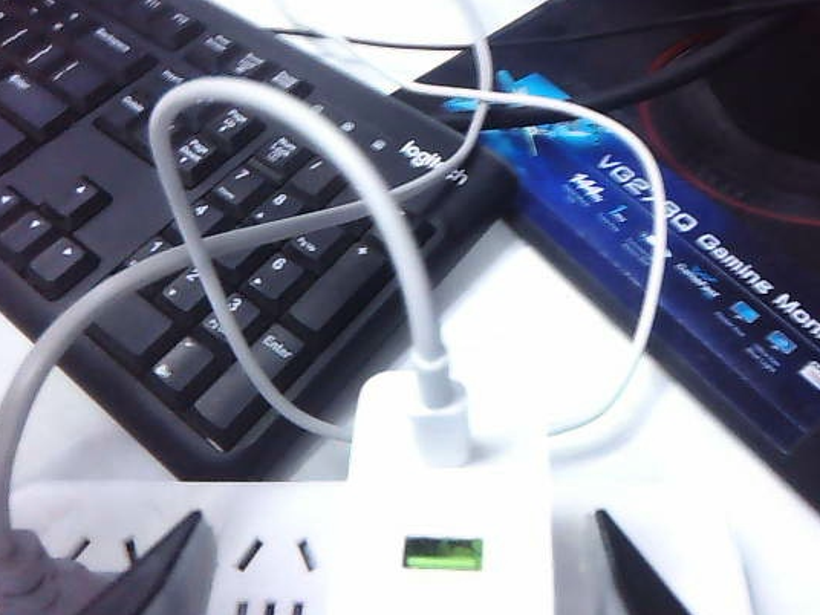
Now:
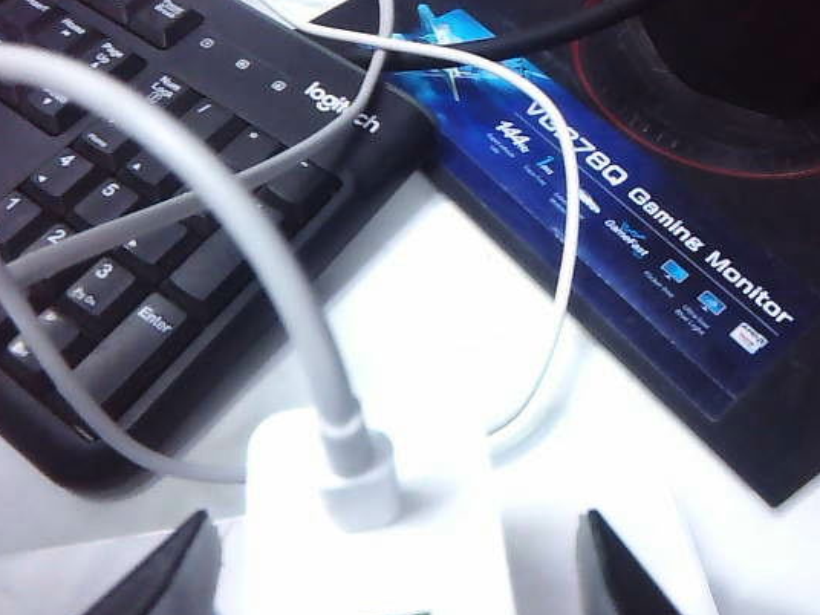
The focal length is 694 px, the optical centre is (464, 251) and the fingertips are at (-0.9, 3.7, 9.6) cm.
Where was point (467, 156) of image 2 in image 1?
[545, 205]
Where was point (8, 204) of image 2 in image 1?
[152, 247]
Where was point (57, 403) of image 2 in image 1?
[194, 418]
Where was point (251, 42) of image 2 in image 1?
[355, 107]
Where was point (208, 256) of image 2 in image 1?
[322, 292]
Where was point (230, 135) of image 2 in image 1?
[337, 188]
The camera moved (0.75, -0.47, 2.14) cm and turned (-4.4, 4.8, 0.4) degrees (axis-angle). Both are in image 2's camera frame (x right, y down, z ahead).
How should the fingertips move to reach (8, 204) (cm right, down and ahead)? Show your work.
In image 1: (152, 247)
Lens distortion: small
With the camera's turn undone = (152, 247) rotated by (4.4, -4.8, -0.4) degrees = (78, 195)
Shift in x = 78 − 8 = 70 px
Pixels from centre = 78 − 464 = -386 px
Depth = (focal length × move right − pixels from centre × move ahead) / shift = (694 × 0.75 − (-386) × 2.14) / 70 = (520.5 − (-826.04)) / 70 = 1346.54 / 70 = 19.2 cm
Right of the camera = (x − centre x) × depth / focal length = (8 − 464) × 19.2 / 694 = -12.6 cm
Down from the camera = (y − centre y) × depth / focal length = (204 − 251) × 19.2 / 694 = -1.3 cm
From the fingertips = (right, down, depth) − fingertips = (-12.6, -1.3, 19.2) − (-0.9, 3.7, 9.6) = (-11.7, -5.0, 9.6) cm
Between the fingers? no
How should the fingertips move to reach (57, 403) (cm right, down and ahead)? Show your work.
In image 1: (194, 418)
Lens distortion: small
With the camera's turn undone = (194, 418) rotated by (4.4, -4.8, -0.4) degrees = (131, 370)
Shift in x = 131 − 57 = 74 px
Pixels from centre = 131 − 464 = -333 px
Depth = (focal length × move right − pixels from centre × move ahead) / shift = (694 × 0.75 − (-333) × 2.14) / 74 = (520.5 − (-712.62)) / 74 = 1233.12 / 74 = 16.7 cm
Right of the camera = (x − centre x) × depth / focal length = (57 − 464) × 16.7 / 694 = -9.8 cm
Down from the camera = (y − centre y) × depth / focal length = (403 − 251) × 16.7 / 694 = 3.7 cm
From the fingertips = (right, down, depth) − fingertips = (-9.8, 3.7, 16.7) − (-0.9, 3.7, 9.6) = (-8.9, 0.0, 7.1) cm
Between the fingers? no
